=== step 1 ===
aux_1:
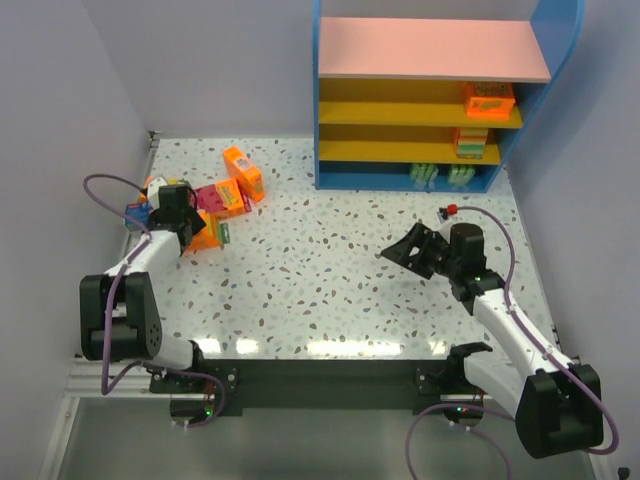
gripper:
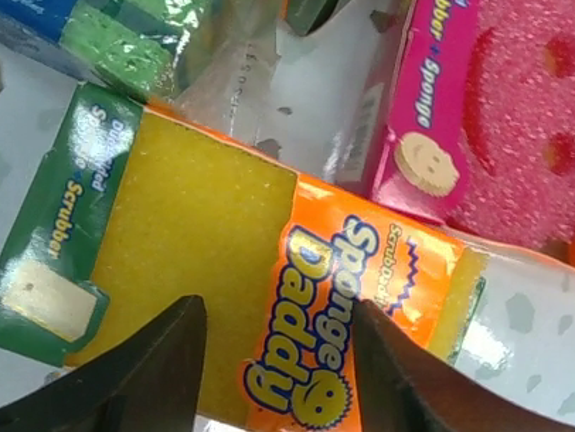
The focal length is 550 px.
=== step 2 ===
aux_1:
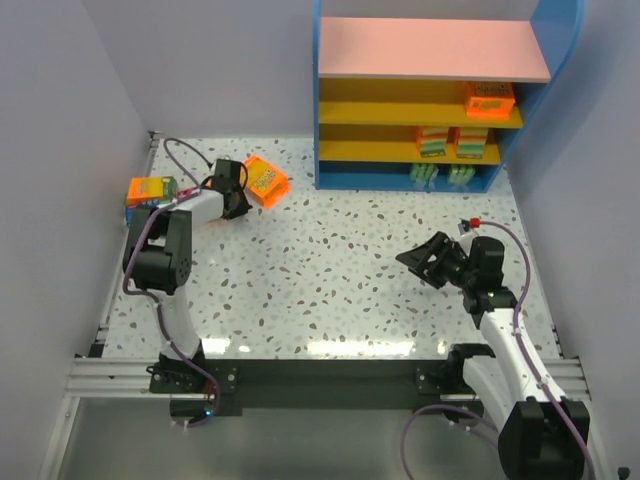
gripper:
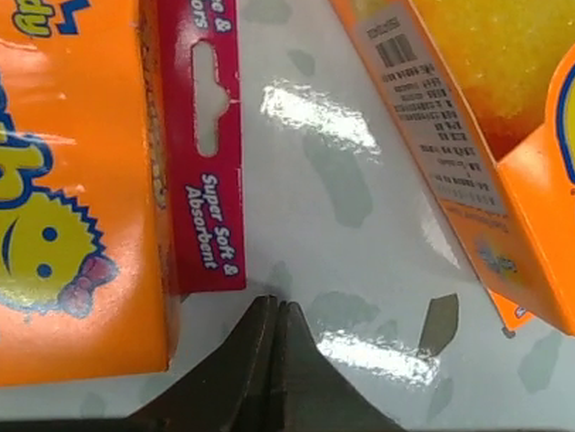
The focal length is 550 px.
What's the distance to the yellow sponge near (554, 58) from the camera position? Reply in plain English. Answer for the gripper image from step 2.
It's about 106 millimeters away.
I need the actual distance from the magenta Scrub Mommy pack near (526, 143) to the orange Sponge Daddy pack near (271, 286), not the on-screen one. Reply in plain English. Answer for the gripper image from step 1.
Looks like 102 millimeters.
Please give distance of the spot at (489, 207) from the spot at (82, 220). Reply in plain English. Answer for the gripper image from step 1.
That's roughly 126 millimeters.
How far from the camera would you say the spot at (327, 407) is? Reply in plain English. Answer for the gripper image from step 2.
Estimated at 77 millimeters.
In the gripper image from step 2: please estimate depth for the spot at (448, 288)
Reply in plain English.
Approximately 159 millimeters.
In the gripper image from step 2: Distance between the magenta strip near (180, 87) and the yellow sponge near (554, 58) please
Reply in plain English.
Looks like 85 millimeters.
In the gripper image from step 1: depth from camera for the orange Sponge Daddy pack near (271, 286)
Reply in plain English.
I'd say 147 millimeters.
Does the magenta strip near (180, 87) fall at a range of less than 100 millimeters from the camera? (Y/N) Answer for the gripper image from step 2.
N
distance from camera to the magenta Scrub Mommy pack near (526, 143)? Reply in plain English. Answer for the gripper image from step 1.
It's roughly 183 millimeters from the lens.
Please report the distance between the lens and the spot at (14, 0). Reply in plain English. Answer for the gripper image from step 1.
About 132 millimeters.
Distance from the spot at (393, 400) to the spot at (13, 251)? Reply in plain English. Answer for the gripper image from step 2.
Looks like 114 millimeters.
